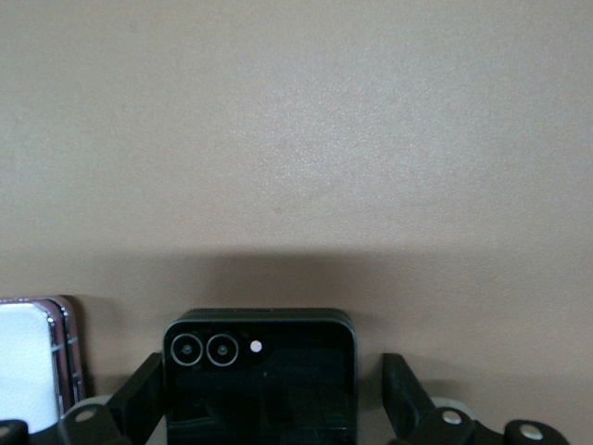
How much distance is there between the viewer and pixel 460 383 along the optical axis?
0.453 ft

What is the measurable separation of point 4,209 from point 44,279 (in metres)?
0.03

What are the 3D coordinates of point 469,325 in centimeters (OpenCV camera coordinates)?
(6.5, 3.8, 13.7)

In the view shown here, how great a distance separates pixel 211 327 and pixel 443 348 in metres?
0.09

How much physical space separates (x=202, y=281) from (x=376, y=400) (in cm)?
8.4

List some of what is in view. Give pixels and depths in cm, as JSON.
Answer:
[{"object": "small squarish black phone", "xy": [260, 375], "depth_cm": 12.5}, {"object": "pale lavender-white phone", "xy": [32, 357], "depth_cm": 13.1}]

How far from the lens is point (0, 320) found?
0.13m

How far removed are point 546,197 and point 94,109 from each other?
177 mm

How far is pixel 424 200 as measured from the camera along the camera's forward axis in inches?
5.33

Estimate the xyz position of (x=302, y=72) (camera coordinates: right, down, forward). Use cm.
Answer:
(0.1, -5.8, 13.6)

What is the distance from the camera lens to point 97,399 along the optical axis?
0.458ft

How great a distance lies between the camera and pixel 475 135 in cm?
13.3

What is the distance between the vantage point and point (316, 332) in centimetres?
12.4

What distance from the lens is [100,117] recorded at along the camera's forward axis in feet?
0.47

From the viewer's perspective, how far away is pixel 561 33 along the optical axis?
0.13m
